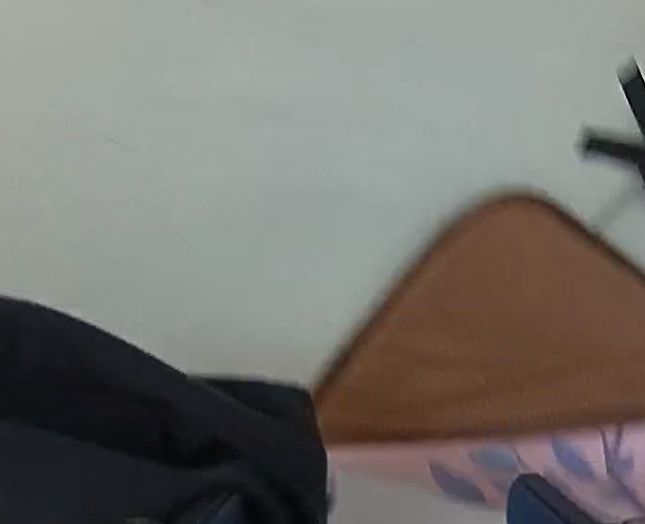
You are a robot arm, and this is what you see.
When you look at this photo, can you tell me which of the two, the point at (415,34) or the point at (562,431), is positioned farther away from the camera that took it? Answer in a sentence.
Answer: Between the point at (415,34) and the point at (562,431), the more distant from the lens is the point at (562,431).
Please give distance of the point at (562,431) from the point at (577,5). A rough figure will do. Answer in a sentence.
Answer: The distance of the point at (562,431) from the point at (577,5) is about 0.35m.
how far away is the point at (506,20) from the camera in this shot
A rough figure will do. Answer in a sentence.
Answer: The distance between the lens and the point at (506,20) is 0.39m.
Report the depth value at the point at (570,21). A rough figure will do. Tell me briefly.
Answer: From the lens, the point at (570,21) is about 0.40m away.
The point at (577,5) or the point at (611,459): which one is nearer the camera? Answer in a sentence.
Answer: In the depth comparison of the point at (577,5) and the point at (611,459), the closer one is the point at (577,5).
